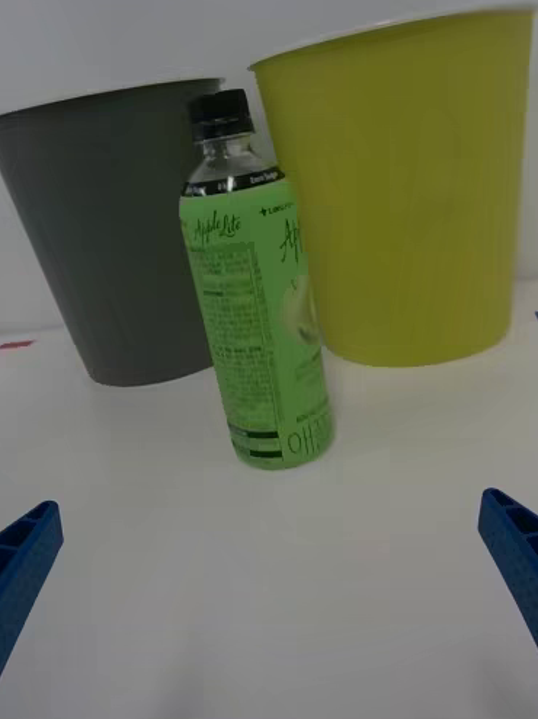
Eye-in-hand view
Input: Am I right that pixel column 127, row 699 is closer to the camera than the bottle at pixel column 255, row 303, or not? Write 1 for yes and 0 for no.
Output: 1
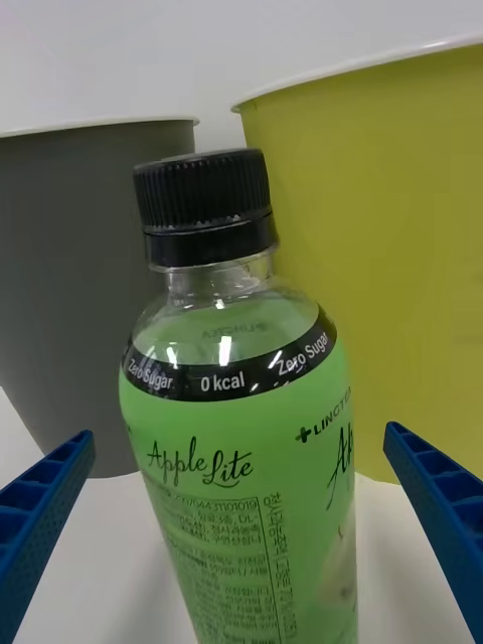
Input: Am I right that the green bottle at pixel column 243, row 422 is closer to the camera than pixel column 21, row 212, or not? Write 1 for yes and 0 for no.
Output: 1
